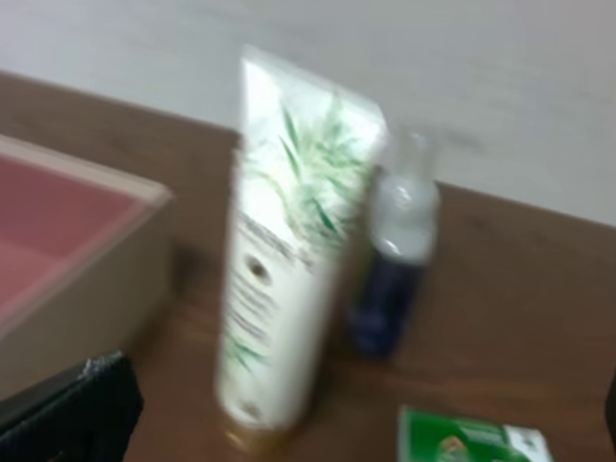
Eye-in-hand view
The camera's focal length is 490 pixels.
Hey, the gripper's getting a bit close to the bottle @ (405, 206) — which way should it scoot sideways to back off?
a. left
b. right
a.
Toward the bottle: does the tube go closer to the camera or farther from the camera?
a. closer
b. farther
b.
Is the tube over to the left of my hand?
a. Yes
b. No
a.
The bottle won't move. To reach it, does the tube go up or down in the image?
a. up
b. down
b.
